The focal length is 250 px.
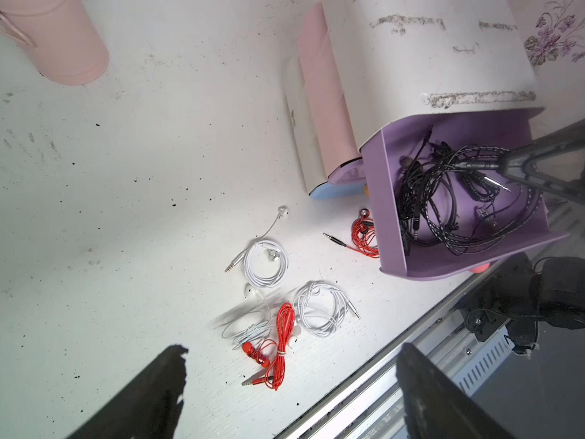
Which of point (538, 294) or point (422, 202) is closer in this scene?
point (422, 202)

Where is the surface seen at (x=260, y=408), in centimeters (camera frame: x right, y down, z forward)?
(-4.2, 23.0, 32.3)

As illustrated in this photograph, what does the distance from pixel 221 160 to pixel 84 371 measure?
297 millimetres

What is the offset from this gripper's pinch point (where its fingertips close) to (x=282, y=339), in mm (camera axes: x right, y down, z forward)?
(-13, 100, 233)

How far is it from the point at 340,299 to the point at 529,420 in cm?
39.1

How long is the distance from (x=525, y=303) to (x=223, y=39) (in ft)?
2.147

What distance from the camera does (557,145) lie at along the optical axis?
0.167 meters

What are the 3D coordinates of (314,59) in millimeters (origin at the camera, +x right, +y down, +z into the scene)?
(27, -186, 304)

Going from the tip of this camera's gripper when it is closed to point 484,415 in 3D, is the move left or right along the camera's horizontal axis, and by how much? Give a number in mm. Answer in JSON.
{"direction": "right", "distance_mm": 48}

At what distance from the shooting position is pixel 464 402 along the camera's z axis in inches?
2.59

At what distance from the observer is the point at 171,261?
33.2 centimetres

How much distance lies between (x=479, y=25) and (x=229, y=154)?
0.328m

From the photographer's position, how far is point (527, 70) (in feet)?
0.811

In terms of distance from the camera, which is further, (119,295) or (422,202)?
(119,295)

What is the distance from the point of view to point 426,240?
0.275 meters

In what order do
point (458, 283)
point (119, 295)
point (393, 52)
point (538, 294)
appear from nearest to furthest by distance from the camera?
point (393, 52), point (119, 295), point (538, 294), point (458, 283)

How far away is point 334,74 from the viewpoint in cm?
27.1

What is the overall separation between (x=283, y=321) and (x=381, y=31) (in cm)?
31.6

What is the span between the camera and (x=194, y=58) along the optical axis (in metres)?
0.405

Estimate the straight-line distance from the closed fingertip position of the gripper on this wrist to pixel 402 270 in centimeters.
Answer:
15.5

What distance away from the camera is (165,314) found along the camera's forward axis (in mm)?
317

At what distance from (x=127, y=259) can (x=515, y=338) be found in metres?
0.640

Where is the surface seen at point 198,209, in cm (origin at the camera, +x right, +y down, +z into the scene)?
(-13.6, -1.4, 35.6)

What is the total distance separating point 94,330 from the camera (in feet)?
0.966

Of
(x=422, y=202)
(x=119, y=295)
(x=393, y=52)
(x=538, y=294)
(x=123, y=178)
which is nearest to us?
(x=393, y=52)

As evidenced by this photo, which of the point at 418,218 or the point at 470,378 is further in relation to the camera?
the point at 470,378

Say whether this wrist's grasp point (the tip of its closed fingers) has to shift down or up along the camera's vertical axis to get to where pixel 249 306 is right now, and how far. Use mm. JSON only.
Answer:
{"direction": "down", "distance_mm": 64}
